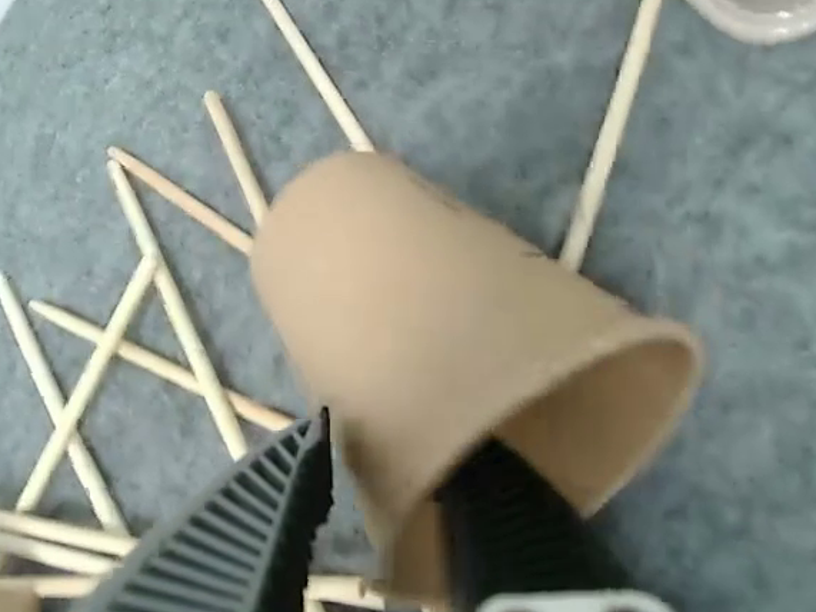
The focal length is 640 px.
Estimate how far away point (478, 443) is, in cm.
11.8
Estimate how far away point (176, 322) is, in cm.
22.4
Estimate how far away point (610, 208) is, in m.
0.178
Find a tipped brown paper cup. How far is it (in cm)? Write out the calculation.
Position in the image: (430, 312)
Endpoints: (364, 505), (518, 237)
Apparent size = √((518 - 364)² + (505 - 237)²) = 309 px
Actual size ≈ 6.2 cm
Depth = focal length · actual size / apparent size = 640 · 6.2 / 309 = 12.8 cm
